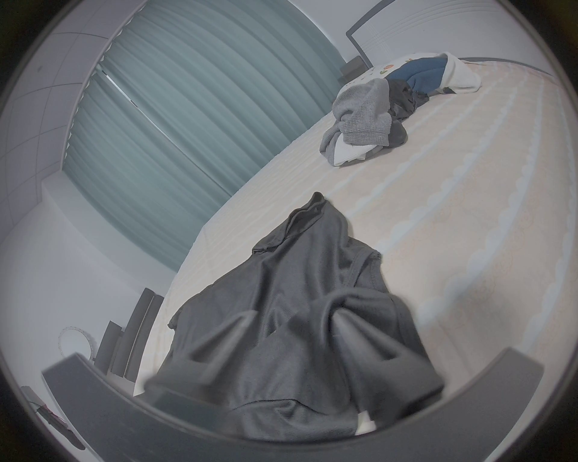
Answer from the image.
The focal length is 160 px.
Q1. Estimate how far from the lens the spot at pixel (x=220, y=192) is.
a. 325.1 cm
b. 150.1 cm
c. 69.3 cm
A1. b

Q2. Estimate how far from the lens the spot at pixel (x=163, y=308) is.
a. 108.3 cm
b. 61.3 cm
A2. b

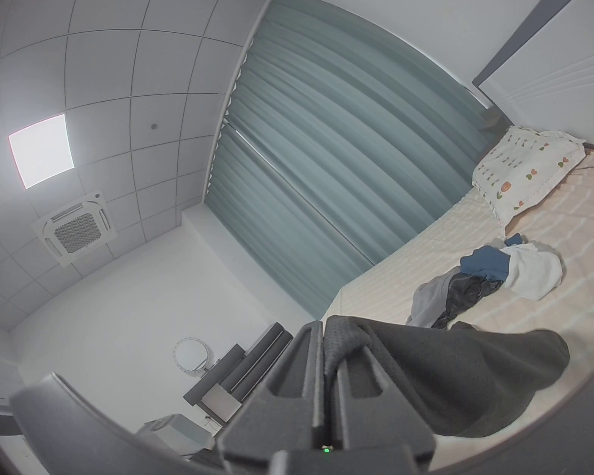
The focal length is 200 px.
Q3. Estimate how far from the lens the spot at pixel (x=308, y=148) is.
a. 83.6 cm
b. 179.5 cm
A3. b

Q4. Estimate how far from the lens the spot at pixel (x=387, y=107) is.
a. 122.9 cm
b. 303.0 cm
c. 192.9 cm
d. 475.9 cm
A4. a

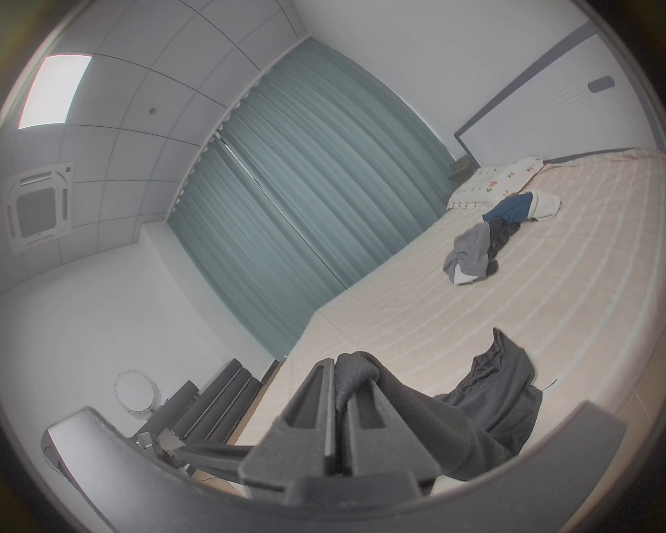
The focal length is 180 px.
Q5. Estimate how far from the lens the spot at pixel (x=272, y=364) is.
a. 754.0 cm
b. 243.4 cm
c. 138.3 cm
d. 428.4 cm
A5. b

Q6. Estimate how far from the lens the spot at pixel (x=222, y=409) is.
a. 287.6 cm
b. 146.6 cm
A6. b

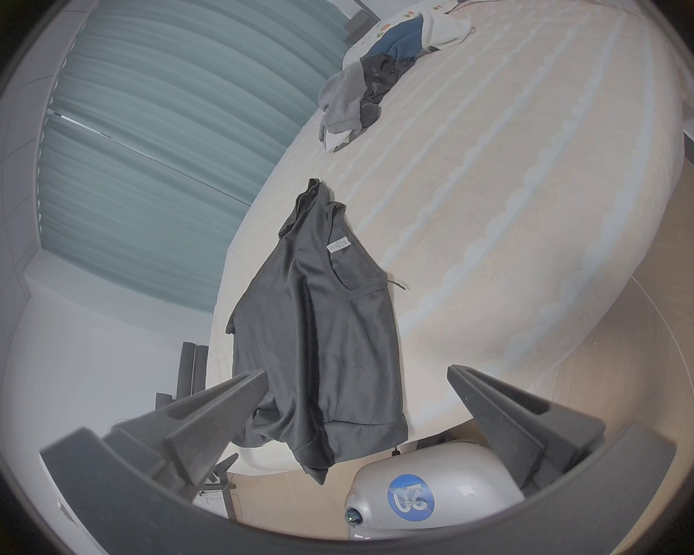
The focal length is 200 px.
Q7. Estimate how far from the lens the spot at pixel (x=332, y=263) is.
a. 28.8 cm
b. 47.0 cm
c. 76.6 cm
d. 125.1 cm
A7. a

Q8. Estimate how far from the lens the spot at pixel (x=349, y=411) is.
a. 11.4 cm
b. 17.5 cm
A8. b

